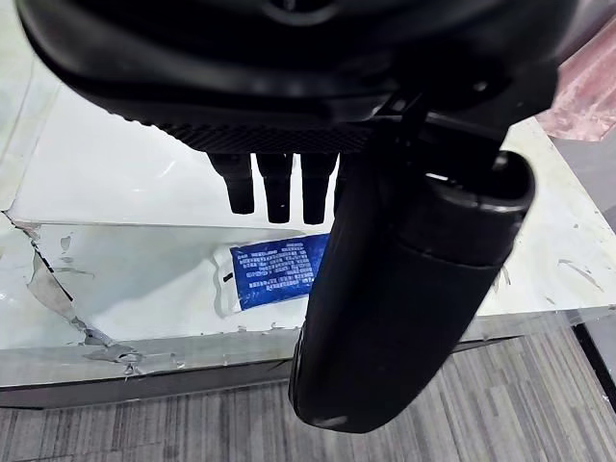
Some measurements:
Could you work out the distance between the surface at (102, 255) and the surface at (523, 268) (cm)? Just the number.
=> 40.0
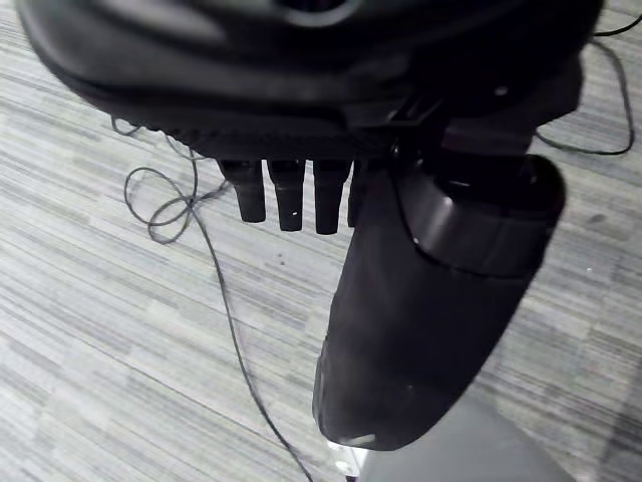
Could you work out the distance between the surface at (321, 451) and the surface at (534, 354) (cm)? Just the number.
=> 45.0
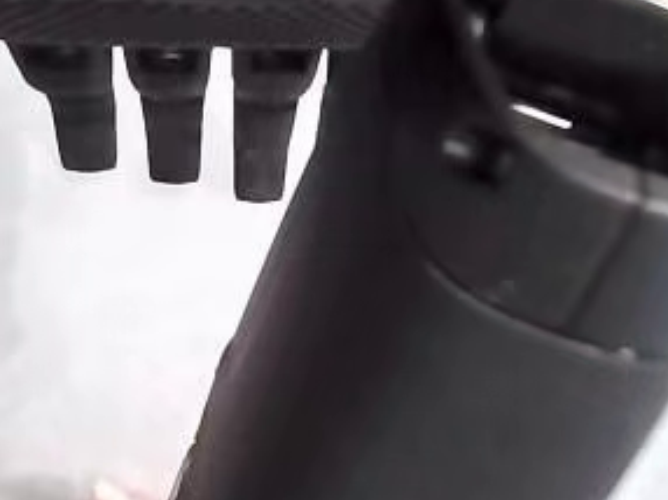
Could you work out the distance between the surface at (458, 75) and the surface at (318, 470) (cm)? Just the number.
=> 3.6
